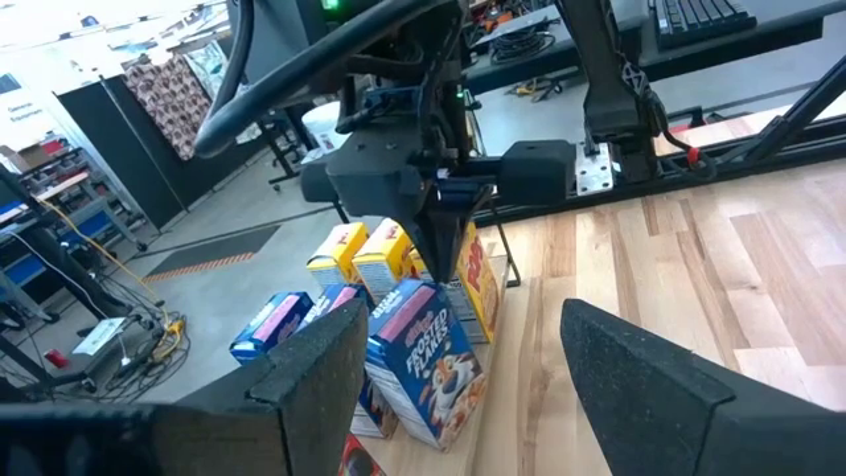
how wide would u say the blue cereal box at (424,369) is
Roughly is fine. Say it as you would aloud.
Answer: three inches
Say how far the blue cereal box at (424,369) is from the yellow cereal box at (331,266). Roughly is fine. Say it as you would aloud.
Answer: six inches
